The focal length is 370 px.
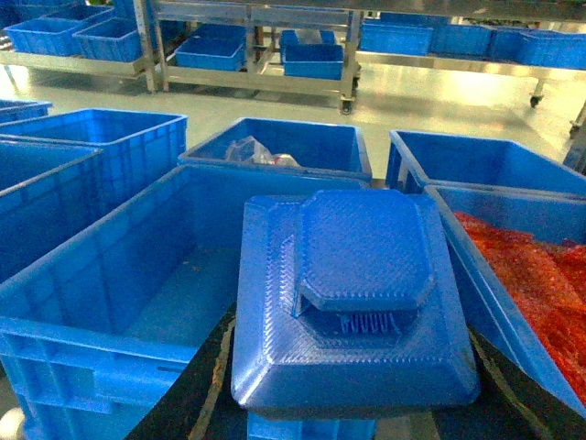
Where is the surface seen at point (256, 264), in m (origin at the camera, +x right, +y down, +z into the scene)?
(-0.009, 0.007, 0.073)

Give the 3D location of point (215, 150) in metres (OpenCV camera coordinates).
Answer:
(-0.187, -0.171, 0.810)

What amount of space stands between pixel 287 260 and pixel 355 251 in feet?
0.043

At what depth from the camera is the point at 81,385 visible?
277mm

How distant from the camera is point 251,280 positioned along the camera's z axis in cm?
7.2

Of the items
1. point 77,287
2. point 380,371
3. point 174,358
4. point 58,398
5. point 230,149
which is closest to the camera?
point 380,371

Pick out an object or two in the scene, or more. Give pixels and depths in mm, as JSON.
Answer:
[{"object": "empty blue bin", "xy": [102, 302], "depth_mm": 412}]

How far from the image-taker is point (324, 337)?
0.065m

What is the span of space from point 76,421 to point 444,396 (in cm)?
33.3

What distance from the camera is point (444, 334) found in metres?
0.068

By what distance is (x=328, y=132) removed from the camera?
3.381ft

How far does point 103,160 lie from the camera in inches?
27.43

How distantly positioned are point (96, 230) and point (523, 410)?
42.0 centimetres

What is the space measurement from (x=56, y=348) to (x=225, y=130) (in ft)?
2.340

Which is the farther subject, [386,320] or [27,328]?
[27,328]

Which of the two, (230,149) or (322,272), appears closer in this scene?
(322,272)

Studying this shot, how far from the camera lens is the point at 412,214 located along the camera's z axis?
7.6 cm

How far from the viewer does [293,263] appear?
69 mm
